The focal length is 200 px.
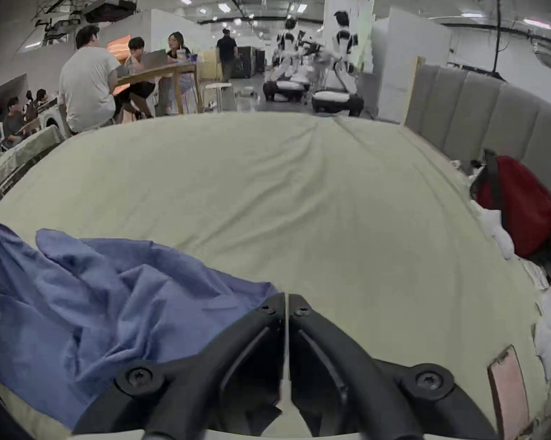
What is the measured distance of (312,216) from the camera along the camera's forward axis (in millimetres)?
317

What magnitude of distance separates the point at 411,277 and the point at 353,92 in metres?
2.834

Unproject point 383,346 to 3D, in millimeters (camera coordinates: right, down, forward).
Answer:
(111, 137, 170)

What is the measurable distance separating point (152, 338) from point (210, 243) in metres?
0.152

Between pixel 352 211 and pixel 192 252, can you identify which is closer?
pixel 192 252

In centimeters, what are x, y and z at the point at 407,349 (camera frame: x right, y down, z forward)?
(14.0, 14.6, 16.2)

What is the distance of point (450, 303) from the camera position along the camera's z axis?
0.191 metres

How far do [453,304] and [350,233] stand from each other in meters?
0.189

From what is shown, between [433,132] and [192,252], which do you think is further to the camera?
[433,132]

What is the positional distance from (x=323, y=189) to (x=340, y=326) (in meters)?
0.250

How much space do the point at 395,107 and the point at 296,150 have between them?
2733 millimetres

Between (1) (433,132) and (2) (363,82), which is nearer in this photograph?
(1) (433,132)

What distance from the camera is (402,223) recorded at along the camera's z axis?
307 mm

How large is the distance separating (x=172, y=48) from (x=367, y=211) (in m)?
2.563

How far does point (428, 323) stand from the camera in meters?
0.179

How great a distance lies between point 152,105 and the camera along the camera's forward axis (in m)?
2.062

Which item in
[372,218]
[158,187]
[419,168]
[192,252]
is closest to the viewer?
[192,252]

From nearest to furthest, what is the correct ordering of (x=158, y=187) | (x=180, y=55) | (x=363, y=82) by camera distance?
(x=158, y=187) < (x=180, y=55) < (x=363, y=82)

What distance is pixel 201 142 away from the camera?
21.16 inches

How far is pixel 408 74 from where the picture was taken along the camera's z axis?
6.077ft

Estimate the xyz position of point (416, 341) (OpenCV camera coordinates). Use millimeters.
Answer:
(154, 141, 166)

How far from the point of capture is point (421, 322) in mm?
182

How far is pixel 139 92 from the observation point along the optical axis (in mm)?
1831
